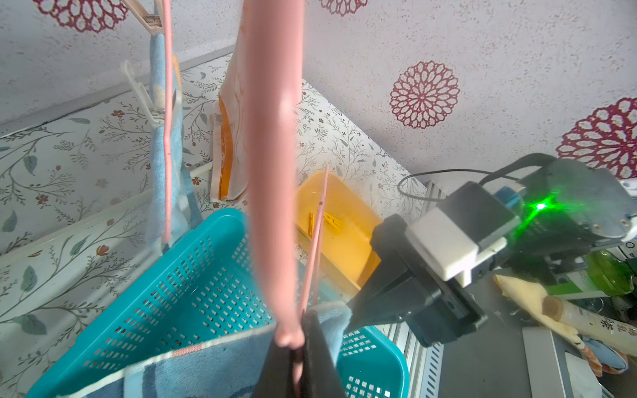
### Ranking the spot at (x=354, y=268) and the spot at (x=307, y=144) by distance from the camera, which comes out farther?
[A] the spot at (x=354, y=268)
[B] the spot at (x=307, y=144)
B

### Ranking the spot at (x=159, y=321) and the spot at (x=560, y=154) by distance from the camera, which comes out farther?
[A] the spot at (x=159, y=321)
[B] the spot at (x=560, y=154)
B

### Ranking the spot at (x=362, y=80) and the spot at (x=564, y=36) by distance from the camera, which comes out farther?
[A] the spot at (x=362, y=80)
[B] the spot at (x=564, y=36)
A

### What's the distance to the spot at (x=453, y=27) from the camera position?
[A] 1.041 m
[B] 0.731 m
[C] 0.361 m
[D] 0.514 m
D

